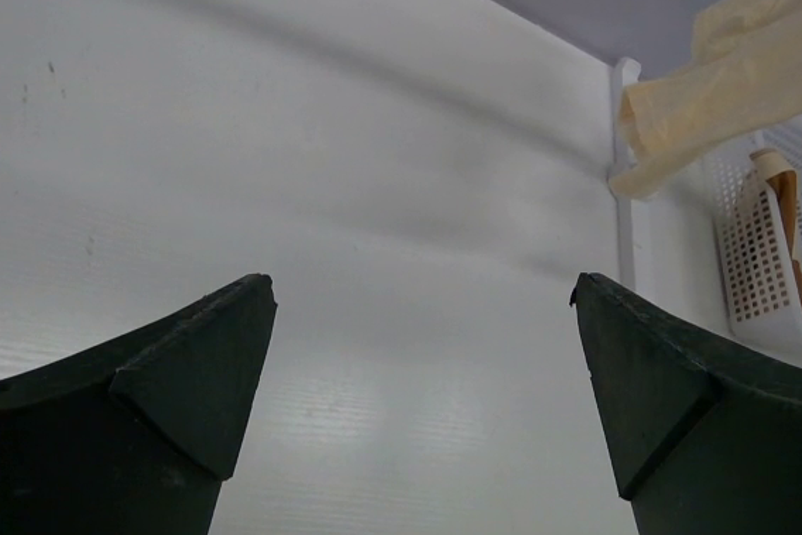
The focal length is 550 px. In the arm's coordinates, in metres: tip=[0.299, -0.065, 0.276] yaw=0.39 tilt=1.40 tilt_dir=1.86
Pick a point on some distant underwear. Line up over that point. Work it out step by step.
Distant underwear: at (780, 33)
Spot straight below the gripper: (225, 413)
Gap right in the picture ≈ 0.260 m
Gap up in the picture ≈ 0.225 m
Picture right, in the arm's axes = (cos(yaw), sin(yaw)) = (cos(0.39), sin(0.39)) = (0.925, 0.380)
Picture up, in the arm's axes = (-sin(yaw), cos(yaw)) = (-0.380, 0.925)
Move = gap right · picture right + gap up · picture up = 0.260 · (0.925, 0.380) + 0.225 · (-0.380, 0.925) = (0.155, 0.307) m
Target = tip + move = (0.299, -0.065) + (0.155, 0.307) = (0.454, 0.242) m
Length of the move = √(0.155² + 0.307²) = 0.344 m
Already lined up (within 0.02 m)? 0.344 ≥ 0.02, so no
